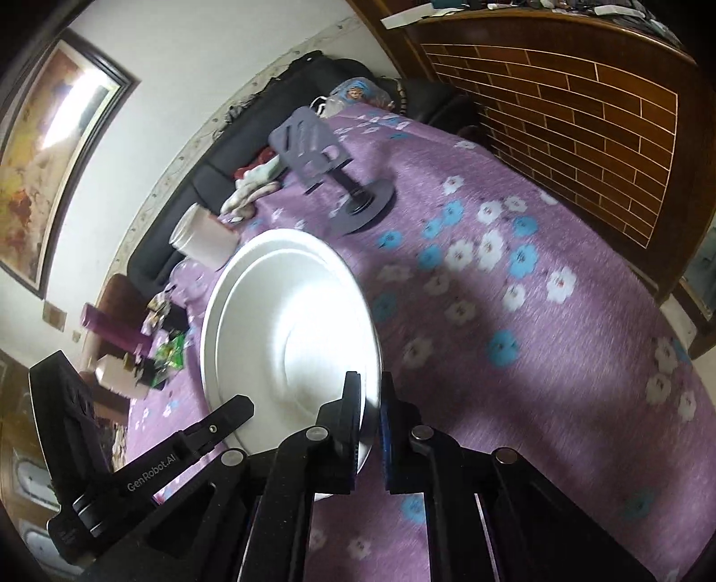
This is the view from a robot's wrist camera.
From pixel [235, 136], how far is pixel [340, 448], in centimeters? 150.6 cm
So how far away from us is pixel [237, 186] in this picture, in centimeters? 48.2 cm
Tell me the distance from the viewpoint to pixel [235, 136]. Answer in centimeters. 108.6 cm
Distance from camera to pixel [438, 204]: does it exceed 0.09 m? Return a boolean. True
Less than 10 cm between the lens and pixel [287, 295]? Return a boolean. False
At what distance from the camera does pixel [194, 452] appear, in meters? 0.115 m
